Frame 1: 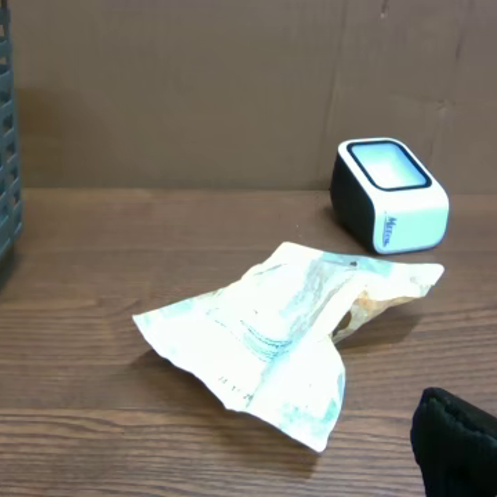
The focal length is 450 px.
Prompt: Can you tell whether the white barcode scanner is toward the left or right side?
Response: Right

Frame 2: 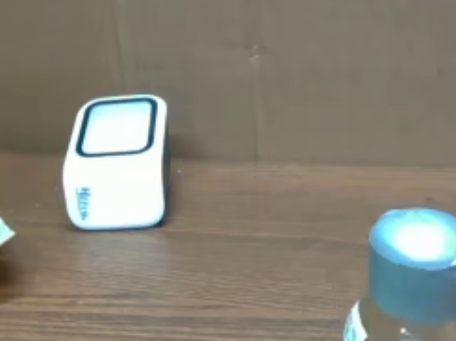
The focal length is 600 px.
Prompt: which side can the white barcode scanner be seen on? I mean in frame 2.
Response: Left

